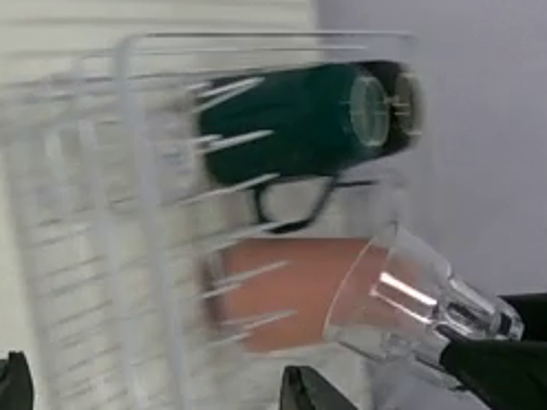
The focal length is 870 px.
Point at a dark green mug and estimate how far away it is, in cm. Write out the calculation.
Location: (301, 117)
Edge pixels: (203, 162), (387, 138)
Size in the image = sqrt((387 - 203)^2 + (162 - 138)^2) = 186 px
Actual size ≈ 12.6 cm
Depth = focal length * actual size / size in the image = 870 * 12.6 / 186 = 58.9 cm
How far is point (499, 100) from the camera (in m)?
0.79
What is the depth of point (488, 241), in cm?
83.2
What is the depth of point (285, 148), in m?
0.57
